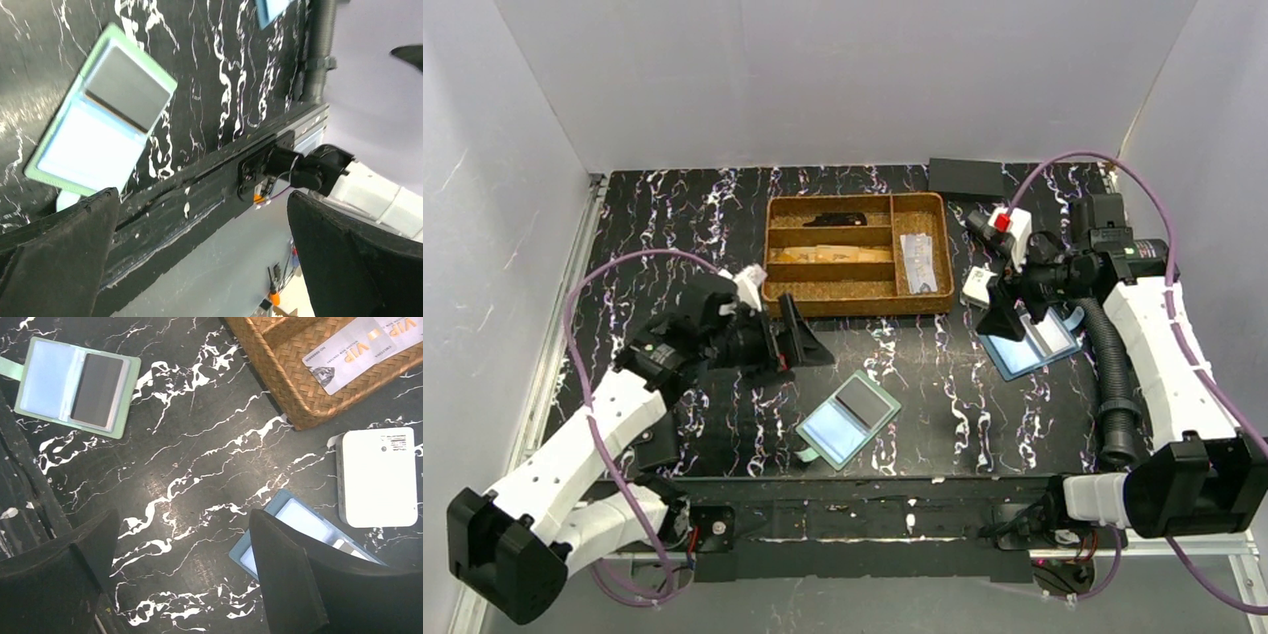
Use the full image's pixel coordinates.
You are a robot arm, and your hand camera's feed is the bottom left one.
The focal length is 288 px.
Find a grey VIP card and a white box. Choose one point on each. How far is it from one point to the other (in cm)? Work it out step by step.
Grey VIP card: at (368, 346), depth ≈ 31.5 cm
White box: at (377, 475), depth ≈ 30.0 cm
Offset in the image plane ≈ 14.3 cm
Depth offset = 31.5 - 30.0 = 1.5 cm
Straight-line distance = sqrt(offset in the image plane^2 + depth offset^2) = sqrt(14.3^2 + 1.5^2) = 14.4 cm
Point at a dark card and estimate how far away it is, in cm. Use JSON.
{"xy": [97, 389], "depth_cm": 35.6}
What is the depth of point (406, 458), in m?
0.29
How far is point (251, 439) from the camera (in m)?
0.34
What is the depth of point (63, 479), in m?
0.38
